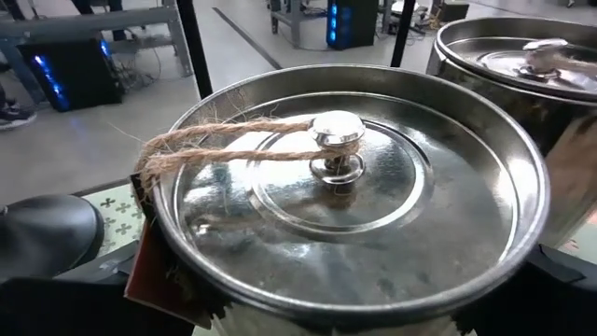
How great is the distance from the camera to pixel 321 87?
5.51 inches

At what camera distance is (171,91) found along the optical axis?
2464 millimetres

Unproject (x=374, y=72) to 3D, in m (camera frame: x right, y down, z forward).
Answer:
(0.033, -0.043, 0.132)

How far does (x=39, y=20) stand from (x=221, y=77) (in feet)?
4.139

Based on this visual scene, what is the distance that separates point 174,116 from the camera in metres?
2.187

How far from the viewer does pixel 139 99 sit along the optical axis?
2.386 m

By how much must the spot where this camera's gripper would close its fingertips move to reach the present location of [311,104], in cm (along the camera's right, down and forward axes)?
(-0.5, -4.9, 2.9)

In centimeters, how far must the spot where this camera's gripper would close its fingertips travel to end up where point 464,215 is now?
4.4

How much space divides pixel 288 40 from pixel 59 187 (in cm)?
256.7

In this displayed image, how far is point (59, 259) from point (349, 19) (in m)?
3.268

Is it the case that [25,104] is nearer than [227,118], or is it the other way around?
[227,118]

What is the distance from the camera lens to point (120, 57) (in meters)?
2.535

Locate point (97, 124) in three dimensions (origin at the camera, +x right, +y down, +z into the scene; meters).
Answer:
(-1.435, -0.325, 2.114)

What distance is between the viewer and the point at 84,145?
193.5cm

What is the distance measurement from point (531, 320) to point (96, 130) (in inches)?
98.14

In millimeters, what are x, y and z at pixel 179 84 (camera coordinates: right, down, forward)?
(-1031, -735, 2565)

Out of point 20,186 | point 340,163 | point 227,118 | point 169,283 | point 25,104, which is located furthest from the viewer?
point 25,104

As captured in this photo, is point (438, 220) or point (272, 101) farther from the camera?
point (272, 101)

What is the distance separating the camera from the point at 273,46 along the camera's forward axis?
3207 mm

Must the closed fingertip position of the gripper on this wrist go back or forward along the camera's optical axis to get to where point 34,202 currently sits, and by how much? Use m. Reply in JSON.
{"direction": "forward", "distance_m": 0.030}

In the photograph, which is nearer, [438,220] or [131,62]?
[438,220]

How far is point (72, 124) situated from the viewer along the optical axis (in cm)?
211.8

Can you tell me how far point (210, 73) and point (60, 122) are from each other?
1.189 meters

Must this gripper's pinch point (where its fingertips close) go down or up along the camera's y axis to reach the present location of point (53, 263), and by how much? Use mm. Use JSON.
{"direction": "down", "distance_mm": 22}

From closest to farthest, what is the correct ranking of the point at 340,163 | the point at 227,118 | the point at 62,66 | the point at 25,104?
the point at 340,163
the point at 227,118
the point at 62,66
the point at 25,104

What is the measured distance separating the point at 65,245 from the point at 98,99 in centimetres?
263.6

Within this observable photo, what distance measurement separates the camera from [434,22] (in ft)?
11.342
